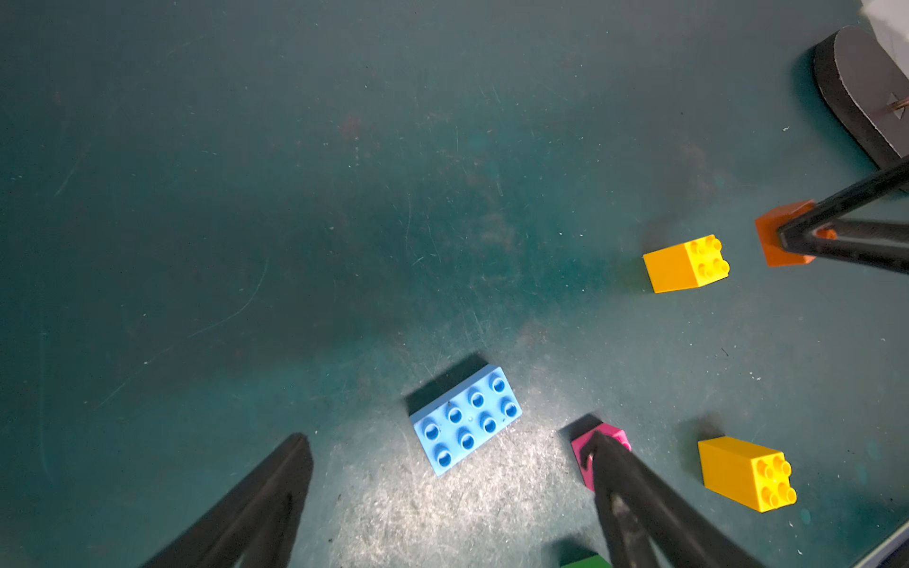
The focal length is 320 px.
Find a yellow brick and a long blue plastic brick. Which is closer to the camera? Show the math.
Yellow brick: pixel (746, 470), depth ~ 21.9 cm
Long blue plastic brick: pixel (471, 412), depth ~ 18.8 cm
Depths: 18.8 < 21.9
Answer: long blue plastic brick
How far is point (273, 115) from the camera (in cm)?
20.7
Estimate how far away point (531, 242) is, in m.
0.239
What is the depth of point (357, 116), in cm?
22.1
